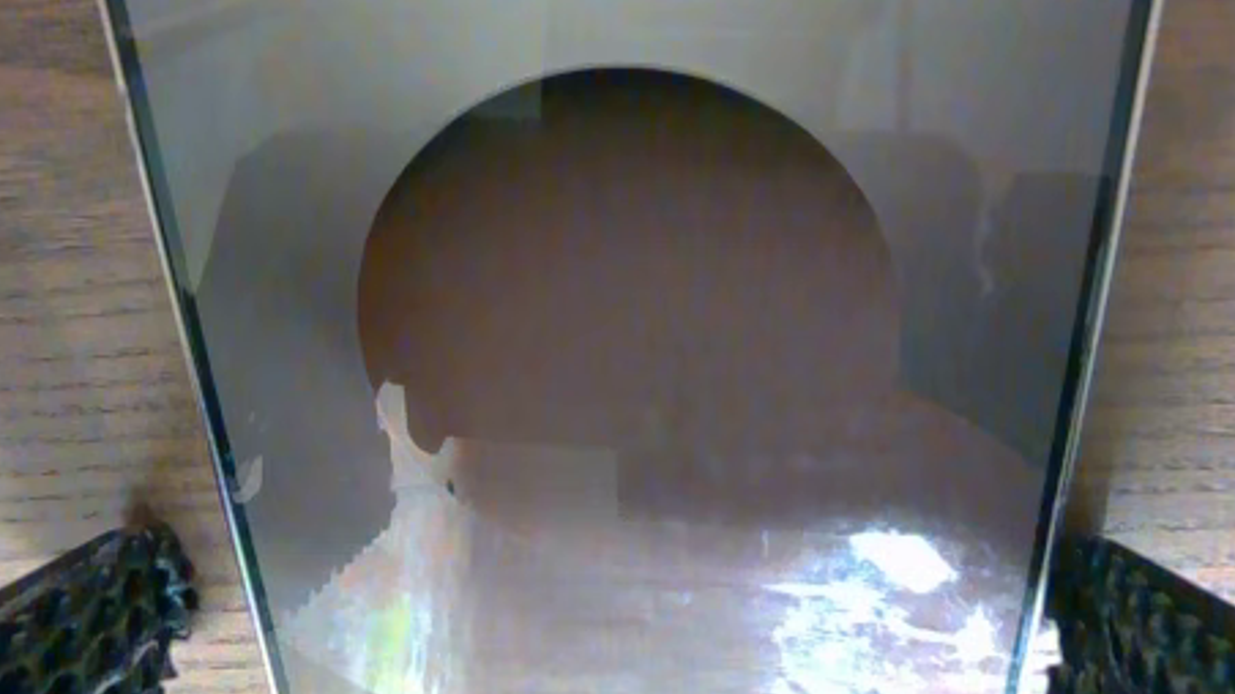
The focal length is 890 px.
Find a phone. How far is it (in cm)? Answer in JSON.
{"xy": [632, 69], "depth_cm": 7.1}
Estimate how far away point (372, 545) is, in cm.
9.2
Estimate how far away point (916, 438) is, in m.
0.087
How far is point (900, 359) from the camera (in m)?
0.083
